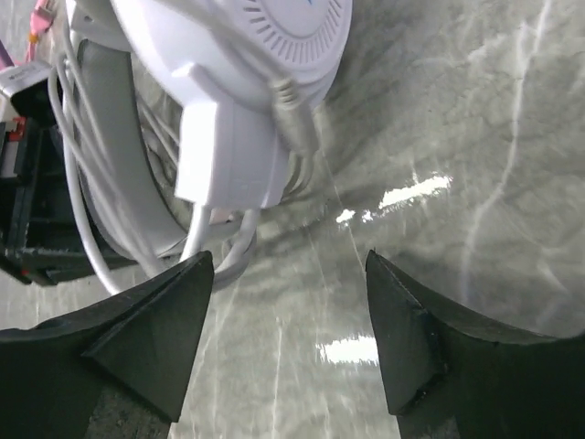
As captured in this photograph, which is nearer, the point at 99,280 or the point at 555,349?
the point at 555,349

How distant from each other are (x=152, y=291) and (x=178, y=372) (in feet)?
0.100

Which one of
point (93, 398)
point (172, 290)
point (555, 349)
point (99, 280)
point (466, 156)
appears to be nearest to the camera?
point (555, 349)

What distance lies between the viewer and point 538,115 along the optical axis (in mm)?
121

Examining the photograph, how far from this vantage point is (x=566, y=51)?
117 millimetres

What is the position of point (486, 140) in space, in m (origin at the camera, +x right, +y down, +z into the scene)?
(0.069, -0.029, 0.132)

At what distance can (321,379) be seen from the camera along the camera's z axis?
17.8 cm

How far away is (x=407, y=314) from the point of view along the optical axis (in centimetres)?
9.3

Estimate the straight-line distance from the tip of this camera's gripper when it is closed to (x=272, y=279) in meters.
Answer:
0.052

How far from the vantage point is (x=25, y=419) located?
5.6 centimetres

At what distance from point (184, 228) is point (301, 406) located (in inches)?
5.33

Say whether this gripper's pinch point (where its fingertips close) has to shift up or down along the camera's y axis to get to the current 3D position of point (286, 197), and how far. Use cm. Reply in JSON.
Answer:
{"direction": "up", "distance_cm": 2.9}

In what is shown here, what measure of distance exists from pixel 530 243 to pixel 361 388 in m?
0.096

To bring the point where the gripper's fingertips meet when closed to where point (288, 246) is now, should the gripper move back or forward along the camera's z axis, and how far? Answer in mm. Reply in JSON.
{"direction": "forward", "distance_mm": 42}

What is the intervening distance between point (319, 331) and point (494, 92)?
5.07 inches

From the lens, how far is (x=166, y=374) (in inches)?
4.04

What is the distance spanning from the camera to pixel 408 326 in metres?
0.092

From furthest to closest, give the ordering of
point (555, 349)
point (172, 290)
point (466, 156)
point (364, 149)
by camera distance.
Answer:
point (364, 149)
point (466, 156)
point (172, 290)
point (555, 349)

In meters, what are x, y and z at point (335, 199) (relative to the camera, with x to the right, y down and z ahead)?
(0.017, -0.009, 0.173)

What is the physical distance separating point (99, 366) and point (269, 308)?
5.28 inches

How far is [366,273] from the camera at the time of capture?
15.8cm

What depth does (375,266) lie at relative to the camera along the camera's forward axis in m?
0.135

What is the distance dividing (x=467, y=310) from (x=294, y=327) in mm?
115

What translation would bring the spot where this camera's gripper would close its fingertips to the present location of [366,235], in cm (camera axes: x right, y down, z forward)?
(3.5, -1.0, 1.3)

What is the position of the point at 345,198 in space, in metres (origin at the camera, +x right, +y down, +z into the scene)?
(0.021, -0.009, 0.169)

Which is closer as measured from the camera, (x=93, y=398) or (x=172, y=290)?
(x=93, y=398)

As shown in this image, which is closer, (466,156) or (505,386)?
(505,386)
